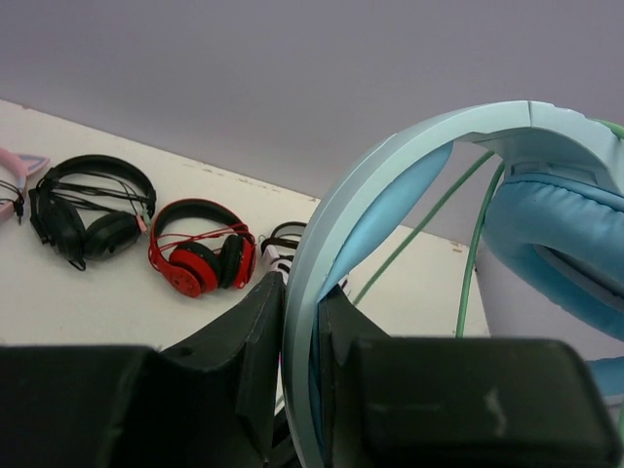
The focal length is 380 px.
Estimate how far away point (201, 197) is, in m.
0.724
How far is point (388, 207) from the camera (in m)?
0.117
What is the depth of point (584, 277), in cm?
16.5
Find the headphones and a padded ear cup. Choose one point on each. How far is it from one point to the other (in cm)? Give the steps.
Headphones: at (196, 270), depth ~ 56.1 cm
Padded ear cup: at (230, 253), depth ~ 59.5 cm
Difference in the image plane ~ 4.9 cm
Depth difference = 59.5 - 56.1 = 3.4 cm
Straight-line distance = sqrt(difference in the image plane**2 + depth difference**2) = sqrt(4.9**2 + 3.4**2) = 6.0 cm
